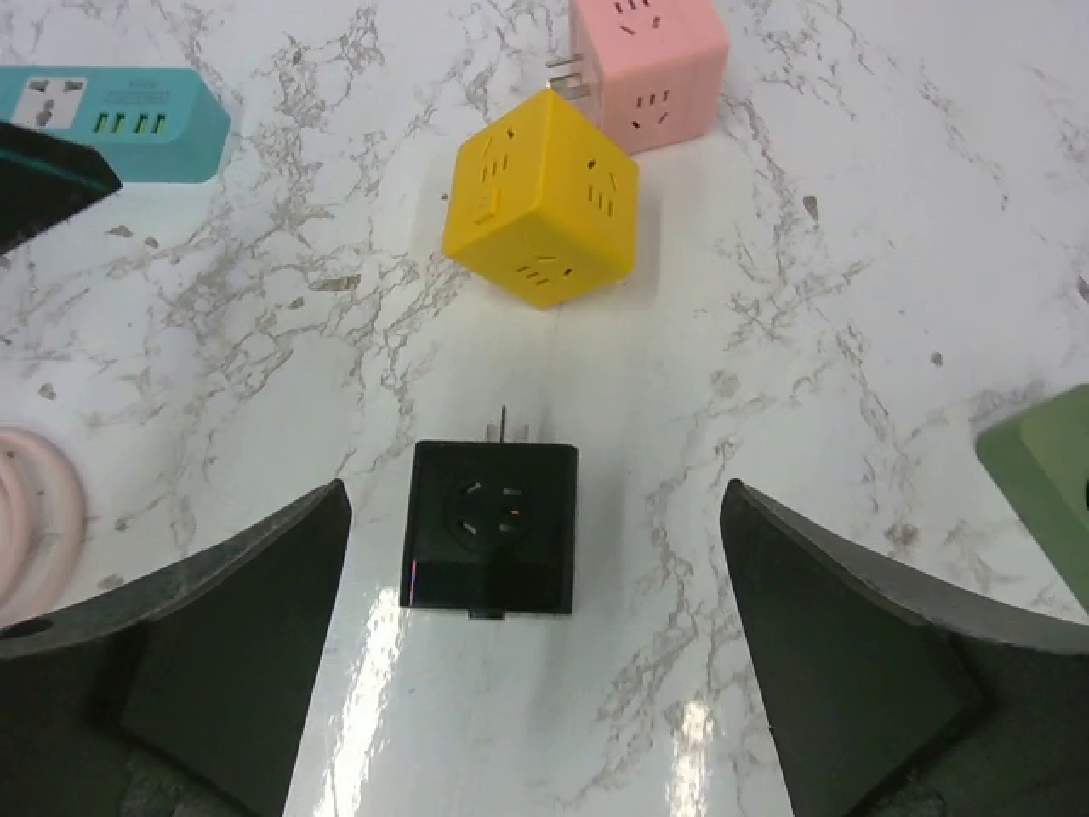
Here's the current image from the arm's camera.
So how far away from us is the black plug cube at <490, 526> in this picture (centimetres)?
22.7

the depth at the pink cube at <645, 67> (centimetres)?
29.2

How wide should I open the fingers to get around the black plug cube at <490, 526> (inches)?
2.3

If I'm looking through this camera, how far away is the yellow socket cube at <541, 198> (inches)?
9.6

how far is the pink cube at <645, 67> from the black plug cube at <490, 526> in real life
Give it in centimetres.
21.2

